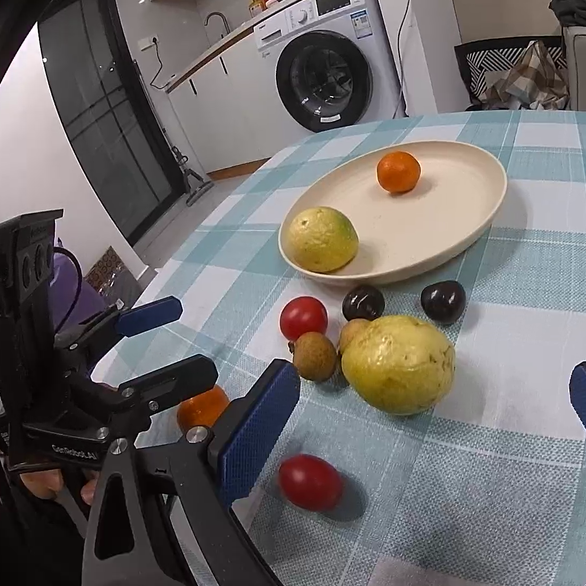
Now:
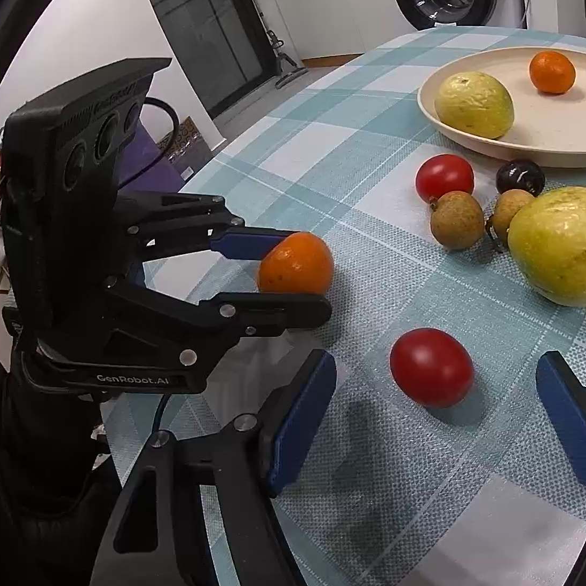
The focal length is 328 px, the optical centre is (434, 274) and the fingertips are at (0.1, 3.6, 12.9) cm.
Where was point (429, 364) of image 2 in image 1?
[305, 481]
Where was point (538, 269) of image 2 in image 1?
[364, 396]
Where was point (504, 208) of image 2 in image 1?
[344, 341]
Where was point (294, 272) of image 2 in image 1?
[200, 417]
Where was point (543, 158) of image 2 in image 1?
[379, 279]
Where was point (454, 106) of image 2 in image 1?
[300, 248]
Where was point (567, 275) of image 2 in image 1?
[384, 397]
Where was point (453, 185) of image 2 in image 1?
[306, 326]
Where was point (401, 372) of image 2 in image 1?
[288, 490]
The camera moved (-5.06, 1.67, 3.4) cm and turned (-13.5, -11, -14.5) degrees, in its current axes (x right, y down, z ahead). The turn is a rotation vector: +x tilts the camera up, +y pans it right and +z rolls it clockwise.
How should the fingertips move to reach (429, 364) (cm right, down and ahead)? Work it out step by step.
Match in image 1: (305, 481)
Lens distortion: too large to triangulate
Depth by eye ≈ 10.8 cm
Right of the camera = (x - centre x) × depth / focal length = (429 - 434) × 10.8 / 328 = -0.2 cm
Down from the camera = (y - centre y) × depth / focal length = (364 - 274) × 10.8 / 328 = 3.0 cm
Offset = (right, down, depth) - fingertips = (-0.2, 3.0, 10.8) - (0.1, 3.6, 12.9) = (-0.3, -0.6, -2.1) cm
Would closing now pinch that exact spot? maybe
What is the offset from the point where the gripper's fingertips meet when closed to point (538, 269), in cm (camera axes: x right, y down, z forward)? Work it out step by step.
Match in image 1: (364, 396)
Lens distortion: too large to triangulate
Depth by eye ≈ 11.7 cm
Right of the camera = (x - centre x) × depth / focal length = (538 - 434) × 11.7 / 328 = 3.7 cm
Down from the camera = (y - centre y) × depth / focal length = (269 - 274) × 11.7 / 328 = -0.2 cm
Offset = (right, down, depth) - fingertips = (3.7, -0.2, 11.7) - (0.1, 3.6, 12.9) = (3.6, -3.8, -1.2) cm
Would closing now pinch that exact spot? no
